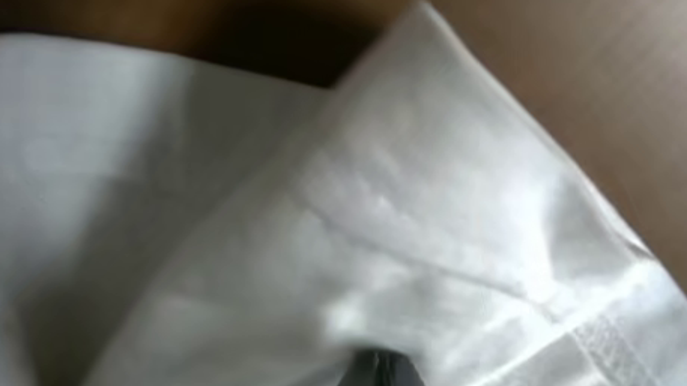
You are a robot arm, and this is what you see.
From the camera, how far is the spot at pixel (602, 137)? 7.4 centimeters
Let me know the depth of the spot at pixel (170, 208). 7.8 centimeters
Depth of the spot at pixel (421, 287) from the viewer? 7.8 centimeters
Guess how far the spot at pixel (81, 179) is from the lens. 7.5 centimeters
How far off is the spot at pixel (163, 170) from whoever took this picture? 7.5 centimeters
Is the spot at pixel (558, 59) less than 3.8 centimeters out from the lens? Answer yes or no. no
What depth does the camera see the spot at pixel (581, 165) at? 7.6 centimeters
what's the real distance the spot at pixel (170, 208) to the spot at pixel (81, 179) 1.3 centimeters
